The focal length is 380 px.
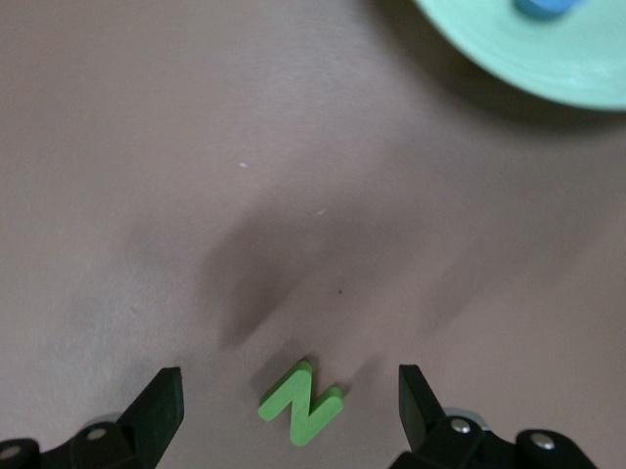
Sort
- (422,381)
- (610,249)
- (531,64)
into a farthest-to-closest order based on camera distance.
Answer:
(610,249) > (531,64) > (422,381)

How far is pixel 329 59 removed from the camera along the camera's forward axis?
0.157 m

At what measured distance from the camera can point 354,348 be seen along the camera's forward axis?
0.589 ft

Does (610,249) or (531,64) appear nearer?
(531,64)

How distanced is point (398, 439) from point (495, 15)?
19.8 cm

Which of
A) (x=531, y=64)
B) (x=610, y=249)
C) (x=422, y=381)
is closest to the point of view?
(x=422, y=381)

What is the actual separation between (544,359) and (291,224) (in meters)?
0.141

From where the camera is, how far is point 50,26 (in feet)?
0.495

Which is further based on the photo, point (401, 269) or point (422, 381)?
point (401, 269)

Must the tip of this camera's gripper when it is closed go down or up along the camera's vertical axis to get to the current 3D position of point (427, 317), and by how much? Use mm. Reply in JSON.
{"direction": "up", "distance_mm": 21}

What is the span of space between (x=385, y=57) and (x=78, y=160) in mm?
137

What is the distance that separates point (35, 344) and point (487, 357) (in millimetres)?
213

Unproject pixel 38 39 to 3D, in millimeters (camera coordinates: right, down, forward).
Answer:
(-111, -79, 151)

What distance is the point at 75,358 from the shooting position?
0.571 feet

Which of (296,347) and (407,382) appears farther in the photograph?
(296,347)

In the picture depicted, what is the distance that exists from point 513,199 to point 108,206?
0.180 m

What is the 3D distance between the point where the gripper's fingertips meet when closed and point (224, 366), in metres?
0.035

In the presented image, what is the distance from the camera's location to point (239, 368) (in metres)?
0.179

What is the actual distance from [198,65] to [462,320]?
0.164 metres

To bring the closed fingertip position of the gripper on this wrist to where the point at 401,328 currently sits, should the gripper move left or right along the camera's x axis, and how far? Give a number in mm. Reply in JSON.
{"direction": "right", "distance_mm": 52}

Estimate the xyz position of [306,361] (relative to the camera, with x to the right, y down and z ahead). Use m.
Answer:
(-0.004, 0.059, 0.179)

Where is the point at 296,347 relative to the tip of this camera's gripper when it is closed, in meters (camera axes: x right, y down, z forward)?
(0.002, -0.007, 0.014)

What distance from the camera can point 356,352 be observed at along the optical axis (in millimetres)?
180

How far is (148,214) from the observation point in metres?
0.165

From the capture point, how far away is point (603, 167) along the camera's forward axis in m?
0.169

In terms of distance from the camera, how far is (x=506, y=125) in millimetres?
164

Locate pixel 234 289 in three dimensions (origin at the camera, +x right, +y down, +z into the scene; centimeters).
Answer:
(-3.7, 2.4, 17.2)
